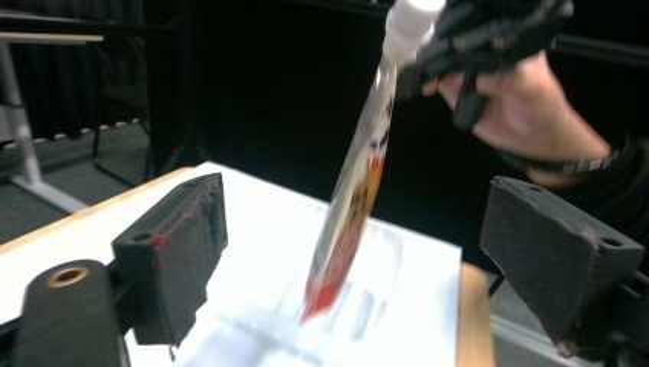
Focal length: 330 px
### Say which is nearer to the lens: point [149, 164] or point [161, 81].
Point [161, 81], it seems.

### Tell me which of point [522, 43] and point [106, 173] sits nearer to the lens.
Point [522, 43] is in front.

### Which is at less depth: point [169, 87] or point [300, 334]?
Point [300, 334] sits closer.

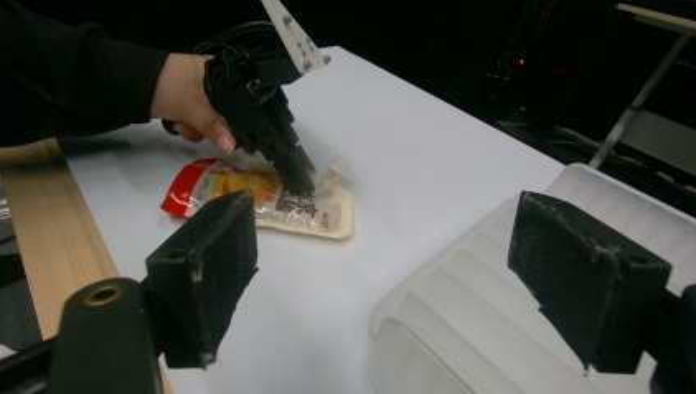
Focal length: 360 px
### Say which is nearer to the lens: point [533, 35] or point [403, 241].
Point [403, 241], it seems.

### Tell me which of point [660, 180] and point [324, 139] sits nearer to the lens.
Point [324, 139] is in front.

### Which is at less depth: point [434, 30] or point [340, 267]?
Point [340, 267] sits closer.

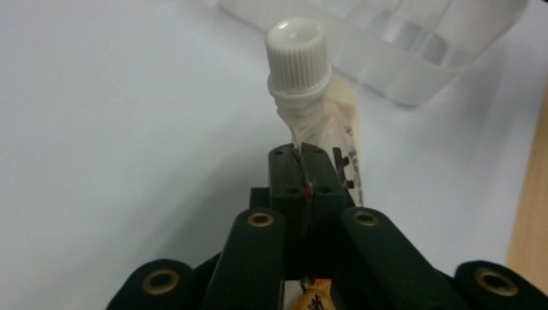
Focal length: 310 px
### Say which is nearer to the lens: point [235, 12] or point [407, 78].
Point [407, 78], it seems.

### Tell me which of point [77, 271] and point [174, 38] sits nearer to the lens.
Point [77, 271] is in front.

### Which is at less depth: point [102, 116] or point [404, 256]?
Point [404, 256] sits closer.

